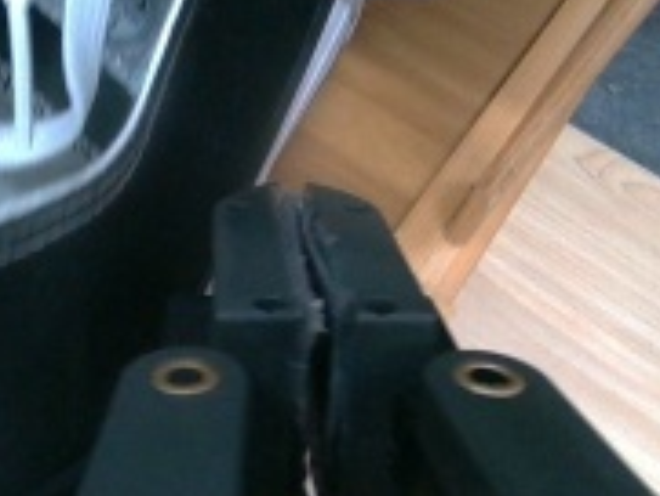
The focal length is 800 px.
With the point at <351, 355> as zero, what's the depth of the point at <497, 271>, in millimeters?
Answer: roughly 353 mm
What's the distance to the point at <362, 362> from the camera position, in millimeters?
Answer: roughly 81 mm
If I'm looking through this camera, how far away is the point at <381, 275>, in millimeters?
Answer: roughly 90 mm
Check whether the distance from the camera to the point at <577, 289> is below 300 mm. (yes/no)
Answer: no
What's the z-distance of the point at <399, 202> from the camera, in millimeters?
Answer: roughly 204 mm
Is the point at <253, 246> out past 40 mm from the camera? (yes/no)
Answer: yes
